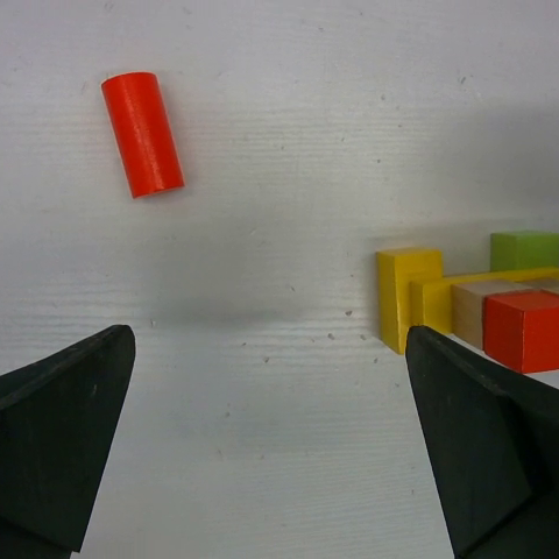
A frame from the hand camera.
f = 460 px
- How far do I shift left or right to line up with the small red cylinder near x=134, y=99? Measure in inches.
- left 2.3 inches
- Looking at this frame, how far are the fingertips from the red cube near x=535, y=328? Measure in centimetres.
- about 10.4 centimetres
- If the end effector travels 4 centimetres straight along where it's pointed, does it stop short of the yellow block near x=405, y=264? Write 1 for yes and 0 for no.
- 1
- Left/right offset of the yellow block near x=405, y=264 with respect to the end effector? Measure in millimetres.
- right 65 millimetres
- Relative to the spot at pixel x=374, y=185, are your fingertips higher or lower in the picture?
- lower
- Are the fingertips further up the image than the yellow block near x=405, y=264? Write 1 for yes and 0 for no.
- 0
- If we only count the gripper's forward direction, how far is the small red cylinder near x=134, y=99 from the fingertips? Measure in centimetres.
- about 10.6 centimetres
